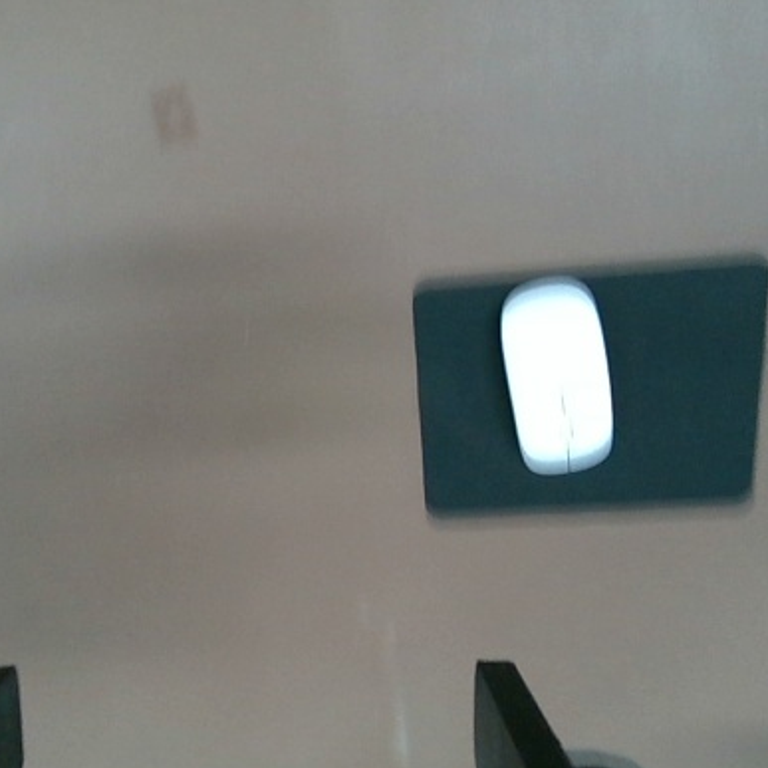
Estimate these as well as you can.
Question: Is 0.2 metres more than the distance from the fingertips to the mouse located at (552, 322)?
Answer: no

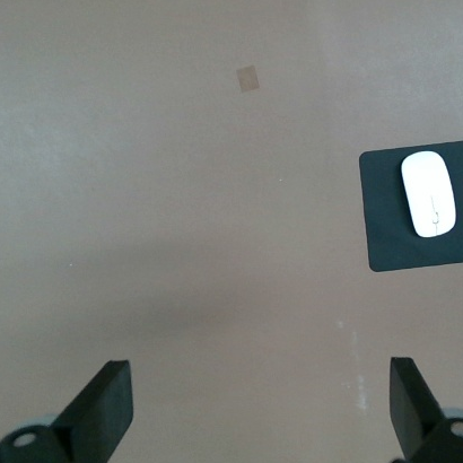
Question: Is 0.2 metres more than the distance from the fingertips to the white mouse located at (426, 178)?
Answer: no

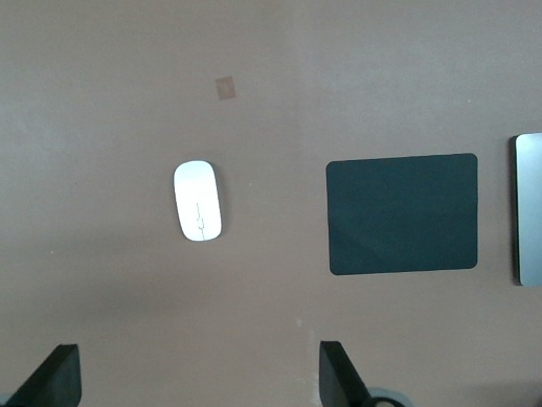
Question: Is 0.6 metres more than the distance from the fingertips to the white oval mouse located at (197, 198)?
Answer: yes

